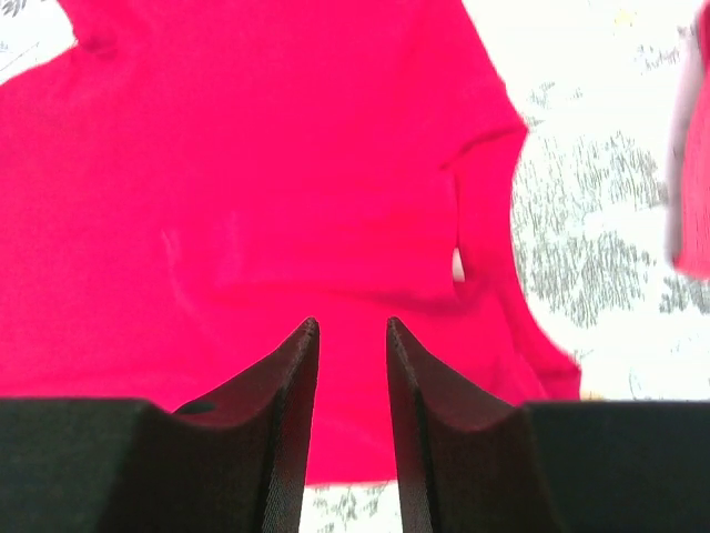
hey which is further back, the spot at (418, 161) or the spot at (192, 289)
spot at (192, 289)

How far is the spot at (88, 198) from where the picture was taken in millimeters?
298

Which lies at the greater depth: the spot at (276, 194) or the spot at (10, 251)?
spot at (10, 251)

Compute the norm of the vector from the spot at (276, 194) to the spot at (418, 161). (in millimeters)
87

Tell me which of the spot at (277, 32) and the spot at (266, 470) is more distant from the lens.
spot at (277, 32)

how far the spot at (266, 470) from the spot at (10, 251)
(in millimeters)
360

